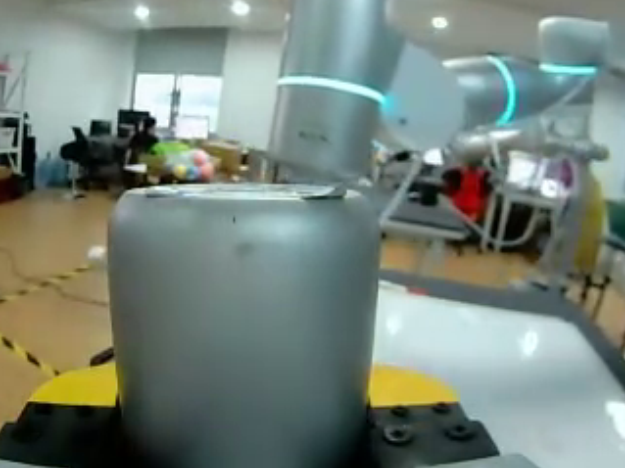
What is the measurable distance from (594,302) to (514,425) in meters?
3.04

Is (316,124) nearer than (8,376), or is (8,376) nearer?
(316,124)

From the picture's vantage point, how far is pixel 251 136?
4941mm

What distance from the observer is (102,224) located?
348.8 cm

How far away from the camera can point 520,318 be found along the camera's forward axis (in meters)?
0.68

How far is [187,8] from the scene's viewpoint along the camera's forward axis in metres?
4.26

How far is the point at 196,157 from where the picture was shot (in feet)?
7.25

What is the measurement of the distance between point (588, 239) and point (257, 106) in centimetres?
393.8

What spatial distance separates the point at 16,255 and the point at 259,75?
3.55 m

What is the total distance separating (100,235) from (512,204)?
4.30 m

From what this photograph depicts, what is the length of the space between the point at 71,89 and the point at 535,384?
562.7 cm

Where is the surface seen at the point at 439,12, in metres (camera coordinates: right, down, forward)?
(1.443, -2.295, 3.845)

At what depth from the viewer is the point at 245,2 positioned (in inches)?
159.35

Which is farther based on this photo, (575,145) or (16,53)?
(16,53)

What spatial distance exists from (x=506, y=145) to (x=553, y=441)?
4.633 ft

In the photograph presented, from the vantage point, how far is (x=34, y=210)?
136.05 inches

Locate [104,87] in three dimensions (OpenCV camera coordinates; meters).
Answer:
(-2.813, -1.990, 4.908)

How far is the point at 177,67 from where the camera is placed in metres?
4.92

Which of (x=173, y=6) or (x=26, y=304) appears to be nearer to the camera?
(x=26, y=304)

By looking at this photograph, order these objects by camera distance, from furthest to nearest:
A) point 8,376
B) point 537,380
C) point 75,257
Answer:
point 75,257 → point 8,376 → point 537,380

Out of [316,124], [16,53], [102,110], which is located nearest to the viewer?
[316,124]

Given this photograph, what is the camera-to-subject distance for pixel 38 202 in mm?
3747

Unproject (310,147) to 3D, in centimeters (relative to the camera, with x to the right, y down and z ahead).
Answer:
(-0.1, -7.1, 33.8)
